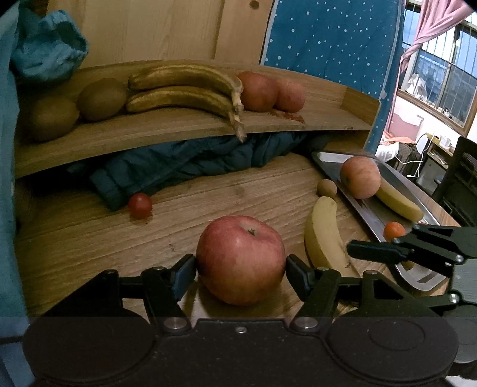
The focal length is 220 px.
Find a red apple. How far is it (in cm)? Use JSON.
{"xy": [238, 255], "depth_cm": 13.0}
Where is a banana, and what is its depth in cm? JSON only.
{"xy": [399, 202], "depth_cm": 28.6}
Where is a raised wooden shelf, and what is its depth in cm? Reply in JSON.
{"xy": [178, 125], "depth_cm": 23.5}
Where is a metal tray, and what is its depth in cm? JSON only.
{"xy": [331, 160], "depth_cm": 38.9}
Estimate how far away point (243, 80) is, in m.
0.286
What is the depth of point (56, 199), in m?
0.197
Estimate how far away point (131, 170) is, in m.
0.203
